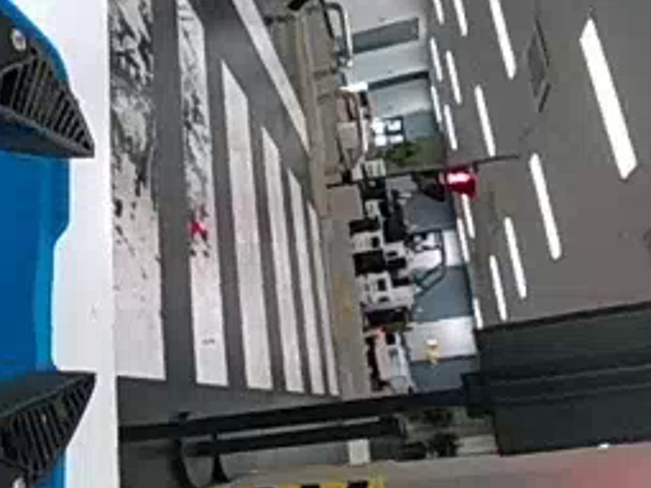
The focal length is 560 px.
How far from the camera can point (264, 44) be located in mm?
5478

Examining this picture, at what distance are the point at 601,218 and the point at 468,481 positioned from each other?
3.611 m

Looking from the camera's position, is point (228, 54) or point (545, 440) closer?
point (545, 440)

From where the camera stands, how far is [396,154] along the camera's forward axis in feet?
29.024

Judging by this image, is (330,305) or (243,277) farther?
(330,305)

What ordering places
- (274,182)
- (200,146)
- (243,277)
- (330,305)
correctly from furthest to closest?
1. (330,305)
2. (274,182)
3. (243,277)
4. (200,146)

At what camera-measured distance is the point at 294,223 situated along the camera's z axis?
539.9 centimetres

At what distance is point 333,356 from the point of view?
250.76 inches

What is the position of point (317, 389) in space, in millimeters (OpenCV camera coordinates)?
(-82, 1369, 5178)

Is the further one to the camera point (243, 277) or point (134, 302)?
point (243, 277)

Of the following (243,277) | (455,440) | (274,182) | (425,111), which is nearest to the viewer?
(243,277)

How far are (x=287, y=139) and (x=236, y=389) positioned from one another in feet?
10.882

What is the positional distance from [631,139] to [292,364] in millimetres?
2995

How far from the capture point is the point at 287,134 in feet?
19.021

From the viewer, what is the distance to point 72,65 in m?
0.500

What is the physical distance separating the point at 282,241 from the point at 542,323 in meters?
3.357

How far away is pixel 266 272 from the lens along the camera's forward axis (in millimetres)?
4066

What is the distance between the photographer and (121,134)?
85.56 inches

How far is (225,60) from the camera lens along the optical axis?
3931 millimetres

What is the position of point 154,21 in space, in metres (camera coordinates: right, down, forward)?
(-0.856, -1.109, 2.725)

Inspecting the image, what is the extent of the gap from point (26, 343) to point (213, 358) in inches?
100.43

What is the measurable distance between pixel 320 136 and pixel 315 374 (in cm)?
346.0

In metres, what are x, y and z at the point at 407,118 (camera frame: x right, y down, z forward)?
(1.250, -1.952, 8.861)
